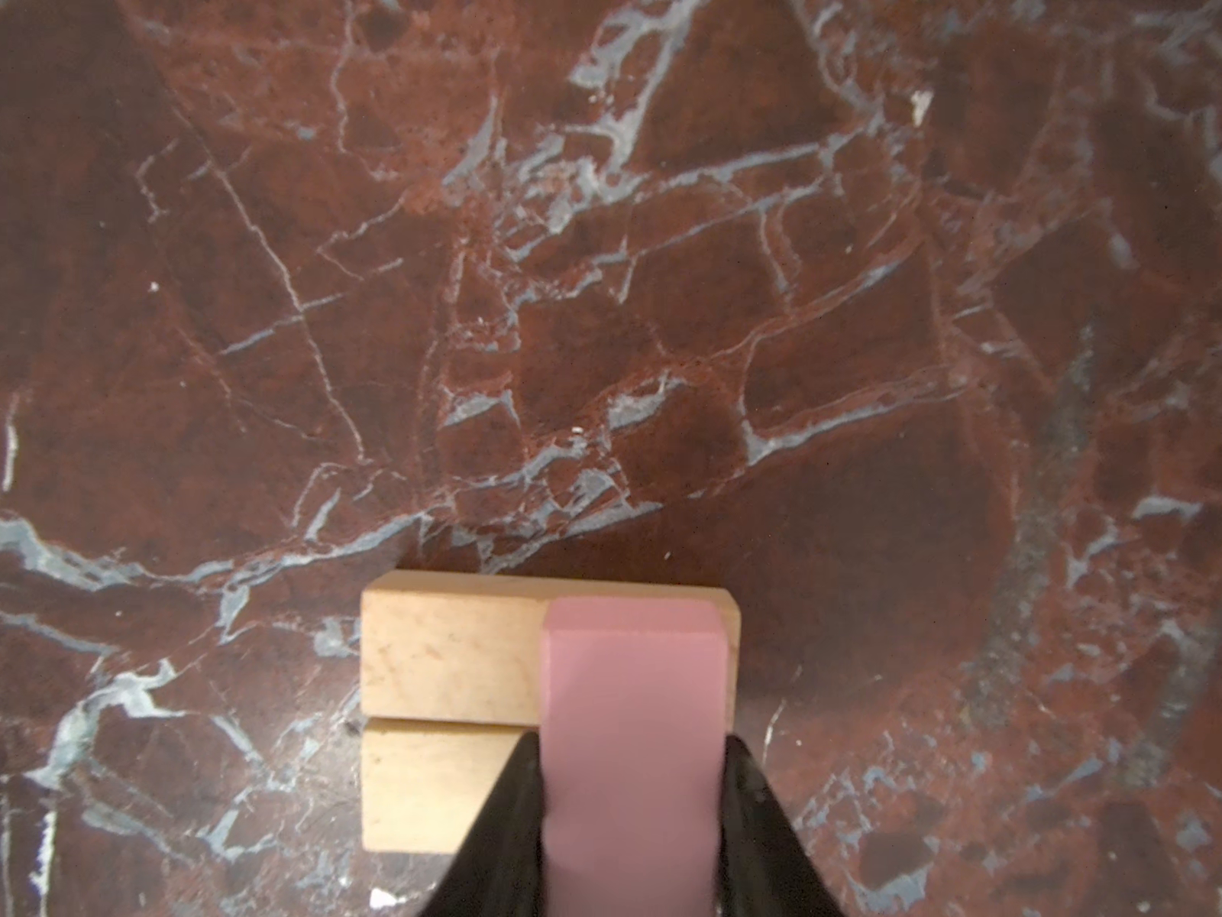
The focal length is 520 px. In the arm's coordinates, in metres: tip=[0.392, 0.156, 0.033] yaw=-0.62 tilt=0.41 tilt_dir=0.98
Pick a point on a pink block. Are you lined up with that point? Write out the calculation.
Pink block: pixel (635, 657)
Going straight down, the gripper lands at: (618, 758)
Error right in the image ≈ 0.003 m
Error up in the image ≈ 0.023 m
Image right, in the arm's axes = (cos(yaw), sin(yaw)) = (cos(-0.62), sin(-0.62)) = (0.814, -0.581)
Image up, in the arm's axes = (-sin(yaw), cos(yaw)) = (0.581, 0.814)
Move = error right * image right + error up * image up = 0.003 * (0.814, -0.581) + 0.023 * (0.581, 0.814) = (0.016, 0.017) m
New position = tip + move = (0.392, 0.156) + (0.016, 0.017) = (0.408, 0.173) m
Distance to move = sqrt(0.016^2 + 0.017^2) = 0.023 m
Lined up (within 0.02 m)? 0.023 >= 0.02, so no
